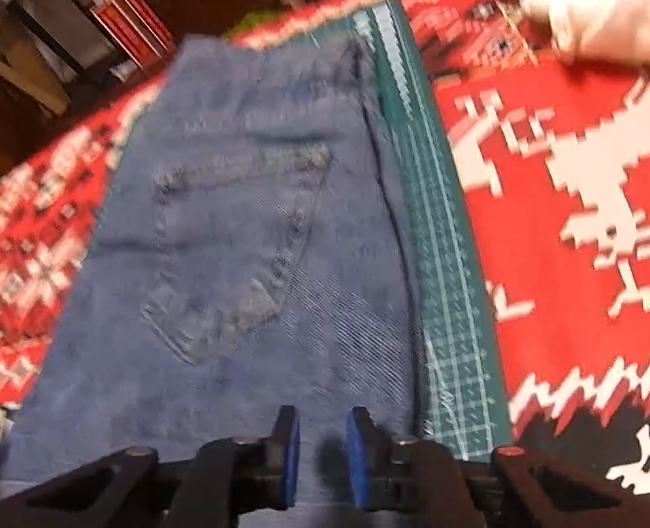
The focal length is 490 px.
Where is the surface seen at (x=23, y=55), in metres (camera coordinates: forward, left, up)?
(2.133, 1.651, 1.188)

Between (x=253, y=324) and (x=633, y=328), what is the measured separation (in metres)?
0.176

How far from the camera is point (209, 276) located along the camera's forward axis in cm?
26.8

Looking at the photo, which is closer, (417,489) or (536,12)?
(417,489)

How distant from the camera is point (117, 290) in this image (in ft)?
0.967

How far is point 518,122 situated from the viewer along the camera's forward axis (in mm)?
249

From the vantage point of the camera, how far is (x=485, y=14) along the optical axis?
0.318 meters

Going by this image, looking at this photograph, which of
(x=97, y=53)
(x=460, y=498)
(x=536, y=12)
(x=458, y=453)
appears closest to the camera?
(x=460, y=498)

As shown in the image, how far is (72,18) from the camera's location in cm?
206.4

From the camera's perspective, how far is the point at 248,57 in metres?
0.343

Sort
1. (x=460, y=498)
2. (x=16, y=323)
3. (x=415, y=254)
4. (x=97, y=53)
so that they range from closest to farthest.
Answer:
(x=460, y=498), (x=415, y=254), (x=16, y=323), (x=97, y=53)

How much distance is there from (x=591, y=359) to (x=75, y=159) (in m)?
0.551

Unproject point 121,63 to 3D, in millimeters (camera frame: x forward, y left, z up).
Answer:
(2152, 1018, 1030)

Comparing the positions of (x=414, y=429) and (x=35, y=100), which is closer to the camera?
(x=414, y=429)

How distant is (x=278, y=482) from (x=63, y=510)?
0.039 metres

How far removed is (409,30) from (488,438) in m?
0.305

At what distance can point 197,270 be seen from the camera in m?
0.275

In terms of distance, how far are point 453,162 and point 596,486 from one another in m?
0.211

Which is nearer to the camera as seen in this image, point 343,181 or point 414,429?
point 414,429

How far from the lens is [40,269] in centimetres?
41.1

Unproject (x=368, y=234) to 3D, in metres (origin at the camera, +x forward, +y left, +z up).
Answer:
(0.239, -0.021, 0.014)

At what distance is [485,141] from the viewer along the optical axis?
9.95 inches

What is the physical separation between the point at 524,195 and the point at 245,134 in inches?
6.71
